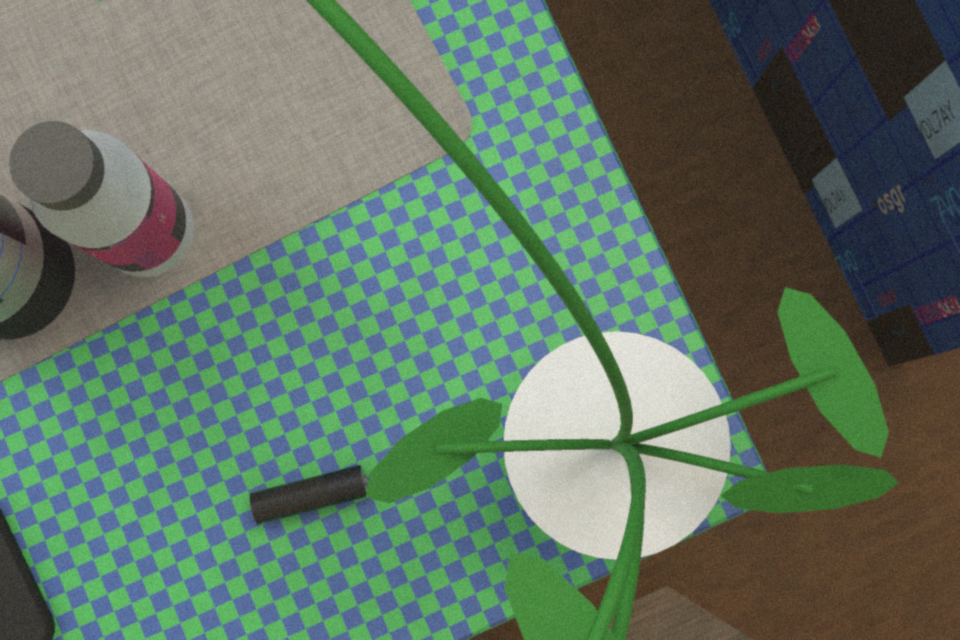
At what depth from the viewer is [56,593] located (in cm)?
53.3

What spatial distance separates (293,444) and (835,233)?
869mm

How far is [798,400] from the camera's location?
128.0 cm

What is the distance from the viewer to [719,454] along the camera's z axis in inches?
18.18

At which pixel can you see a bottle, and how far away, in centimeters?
(101, 198), 44.9 centimeters

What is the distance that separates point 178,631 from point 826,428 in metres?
0.896

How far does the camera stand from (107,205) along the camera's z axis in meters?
0.453

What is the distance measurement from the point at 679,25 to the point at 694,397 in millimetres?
946

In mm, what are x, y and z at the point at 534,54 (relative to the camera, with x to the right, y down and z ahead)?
(25, -123, 562)

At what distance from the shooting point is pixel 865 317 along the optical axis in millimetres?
1287

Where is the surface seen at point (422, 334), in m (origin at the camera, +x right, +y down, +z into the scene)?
(-0.026, 0.007, 0.546)

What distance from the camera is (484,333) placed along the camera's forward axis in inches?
21.50

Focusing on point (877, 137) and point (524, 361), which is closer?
point (524, 361)

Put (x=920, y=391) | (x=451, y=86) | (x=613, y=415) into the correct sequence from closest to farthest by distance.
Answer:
(x=613, y=415)
(x=451, y=86)
(x=920, y=391)

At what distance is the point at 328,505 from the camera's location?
52.7cm

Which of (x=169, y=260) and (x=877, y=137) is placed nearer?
(x=169, y=260)

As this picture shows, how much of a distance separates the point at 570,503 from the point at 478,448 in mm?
65

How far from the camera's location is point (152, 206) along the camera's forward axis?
48.3cm
